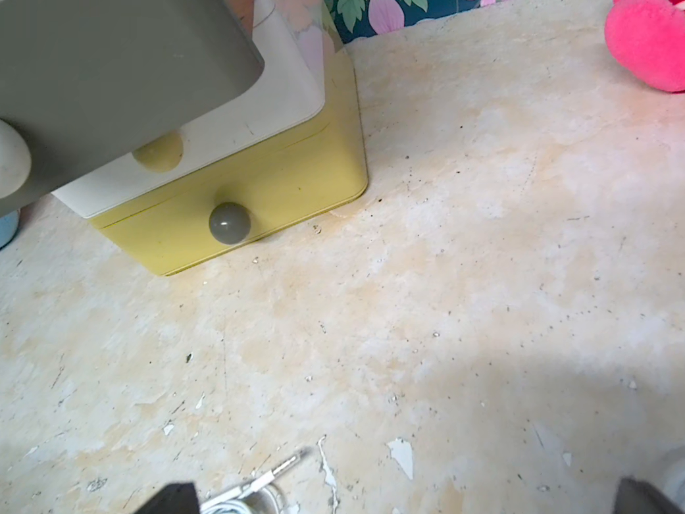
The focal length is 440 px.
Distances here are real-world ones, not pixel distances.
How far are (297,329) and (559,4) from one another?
35.1 cm

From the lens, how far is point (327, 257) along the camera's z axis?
32.3 cm

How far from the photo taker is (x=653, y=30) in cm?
24.0

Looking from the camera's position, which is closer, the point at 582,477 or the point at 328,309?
the point at 582,477

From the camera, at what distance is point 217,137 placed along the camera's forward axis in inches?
11.65

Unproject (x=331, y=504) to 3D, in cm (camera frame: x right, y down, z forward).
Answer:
(-0.4, 11.5, 22.2)

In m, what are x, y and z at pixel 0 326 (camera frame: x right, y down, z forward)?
(-0.327, 0.063, 0.472)

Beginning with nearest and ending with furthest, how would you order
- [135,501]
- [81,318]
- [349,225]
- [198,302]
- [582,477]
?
[582,477] < [135,501] < [349,225] < [198,302] < [81,318]

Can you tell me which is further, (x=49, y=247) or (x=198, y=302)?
(x=49, y=247)

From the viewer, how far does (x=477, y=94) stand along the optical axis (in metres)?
0.356

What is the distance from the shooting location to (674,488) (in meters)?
0.162

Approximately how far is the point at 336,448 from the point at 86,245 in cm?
37.8

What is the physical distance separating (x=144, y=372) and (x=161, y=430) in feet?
0.178

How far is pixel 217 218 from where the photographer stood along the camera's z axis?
1.070ft

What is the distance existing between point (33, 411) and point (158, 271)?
13.2 centimetres

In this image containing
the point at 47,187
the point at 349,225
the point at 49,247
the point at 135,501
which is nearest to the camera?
the point at 47,187

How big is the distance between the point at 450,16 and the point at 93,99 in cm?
38.3

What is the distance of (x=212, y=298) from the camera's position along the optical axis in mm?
353

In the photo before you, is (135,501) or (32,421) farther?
(32,421)

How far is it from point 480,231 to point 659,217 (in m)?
0.099

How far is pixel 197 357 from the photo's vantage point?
1.061 ft

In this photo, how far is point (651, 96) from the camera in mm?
275

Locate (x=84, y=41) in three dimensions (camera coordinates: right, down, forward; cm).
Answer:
(-8.7, -6.9, 16.2)
